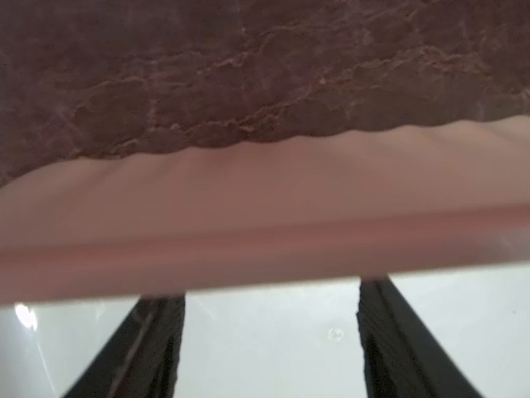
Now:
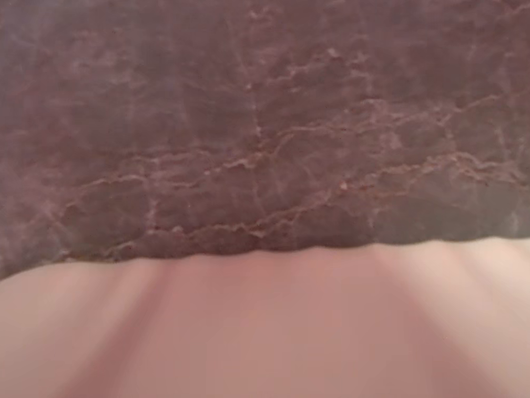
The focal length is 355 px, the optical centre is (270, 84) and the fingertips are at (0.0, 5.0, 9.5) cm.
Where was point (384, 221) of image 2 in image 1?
[360, 113]
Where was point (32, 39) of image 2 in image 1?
out of view
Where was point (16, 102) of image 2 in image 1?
[28, 12]
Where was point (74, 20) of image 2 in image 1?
out of view
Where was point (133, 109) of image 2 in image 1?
[131, 15]
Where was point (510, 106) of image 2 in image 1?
[471, 0]
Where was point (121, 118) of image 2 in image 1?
[121, 23]
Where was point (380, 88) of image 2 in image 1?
out of view
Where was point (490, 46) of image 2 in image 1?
out of view
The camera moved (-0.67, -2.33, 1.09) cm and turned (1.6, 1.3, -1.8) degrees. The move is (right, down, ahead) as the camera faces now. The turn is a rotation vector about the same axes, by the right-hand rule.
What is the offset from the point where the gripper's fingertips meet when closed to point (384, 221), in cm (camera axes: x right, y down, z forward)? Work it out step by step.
In image 1: (360, 113)
Lens distortion: small
With the camera's turn undone = (360, 113) rotated by (-1.6, -1.3, 1.8) degrees = (351, 126)
Parallax in y = 126 - 221 = -95 px
Pixels from centre = 126 - 84 = 42 px
Depth = (focal length * move down - pixels from centre * move ahead) / parallax = (355 * (-2.33) - 42 * 1.09) / (-95) = (-827.15 - 45.78) / (-95) = -872.93 / (-95) = 9.2 cm
Right of the camera ~ 3.0 cm
Down from the camera ~ 3.3 cm
From the fingertips = (right, down, depth) - fingertips = (3.0, 3.3, 9.2) - (0.0, 5.0, 9.5) = (3.0, -1.7, -0.3) cm
Would the fingertips close on that exact spot? maybe
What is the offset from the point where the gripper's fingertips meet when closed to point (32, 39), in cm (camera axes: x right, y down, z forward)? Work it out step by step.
In image 1: out of view, so can't triangulate
Estimated depth ~ 8.8 cm
Right of the camera = (x - centre x) * depth / focal length = (32 - 270) * 8.8 / 355 = -5.9 cm
Down from the camera = (y - centre y) * depth / focal length = (39 - 84) * 8.8 / 355 = -1.1 cm
From the fingertips = (right, down, depth) - fingertips = (-5.9, -1.1, 8.8) - (0.0, 5.0, 9.5) = (-5.9, -6.1, -0.7) cm
Would the fingertips close on that exact spot? no
